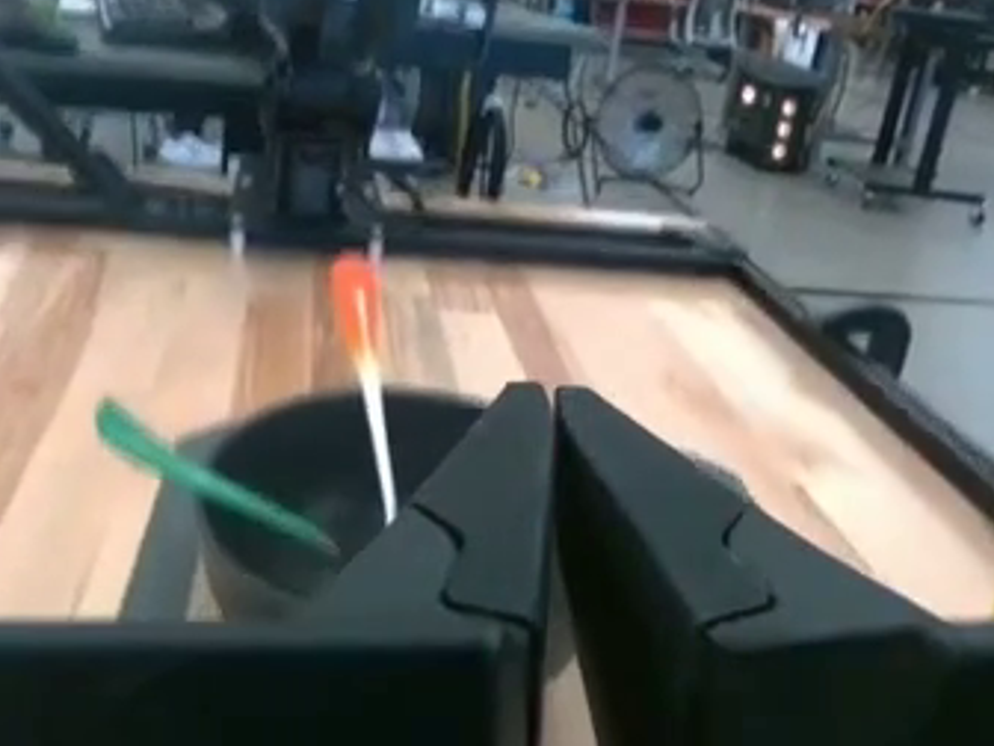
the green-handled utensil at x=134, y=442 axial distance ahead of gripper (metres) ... 0.171
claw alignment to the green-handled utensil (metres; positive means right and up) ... (-0.115, -0.106)
